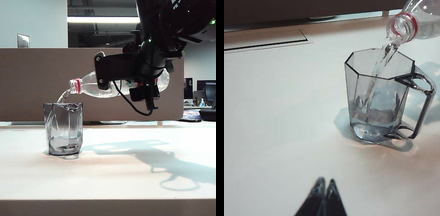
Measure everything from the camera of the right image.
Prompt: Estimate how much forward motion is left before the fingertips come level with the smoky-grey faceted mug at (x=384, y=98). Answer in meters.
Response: 0.155 m along the approach axis.

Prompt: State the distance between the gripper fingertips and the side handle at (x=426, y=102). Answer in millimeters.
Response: I estimate 172 mm.

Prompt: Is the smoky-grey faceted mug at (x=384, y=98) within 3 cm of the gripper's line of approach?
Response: No.

